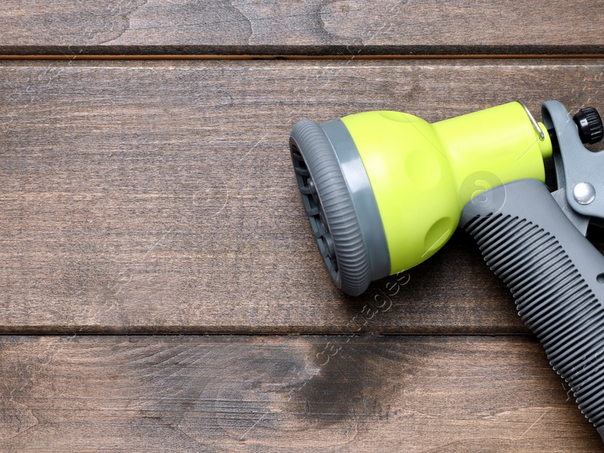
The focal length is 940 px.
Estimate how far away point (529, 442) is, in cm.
30.9
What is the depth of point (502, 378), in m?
0.310
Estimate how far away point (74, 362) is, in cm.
31.1
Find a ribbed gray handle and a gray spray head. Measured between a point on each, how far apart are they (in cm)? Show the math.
Ribbed gray handle: pixel (589, 322), depth ≈ 27.8 cm
Gray spray head: pixel (341, 204), depth ≈ 27.3 cm
Difference in the image plane ≈ 8.1 cm
Depth difference = 27.8 - 27.3 = 0.5 cm
Total distance = √(difference in the image plane² + depth difference²) = √(8.1² + 0.5²) = 8.1 cm
